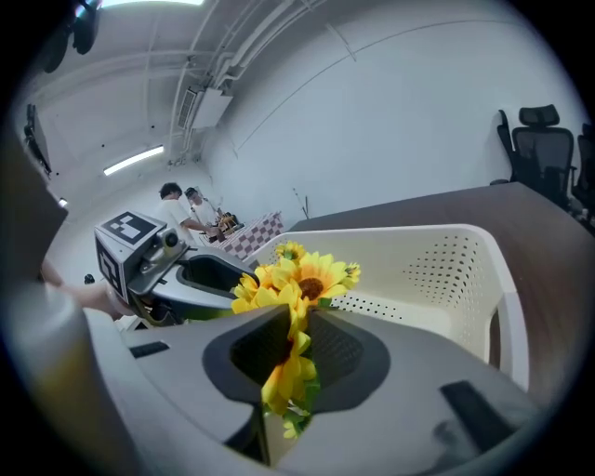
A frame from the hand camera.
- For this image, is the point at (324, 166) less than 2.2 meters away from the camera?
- Yes
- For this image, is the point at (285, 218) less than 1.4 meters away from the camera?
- No
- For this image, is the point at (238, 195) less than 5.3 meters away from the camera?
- Yes
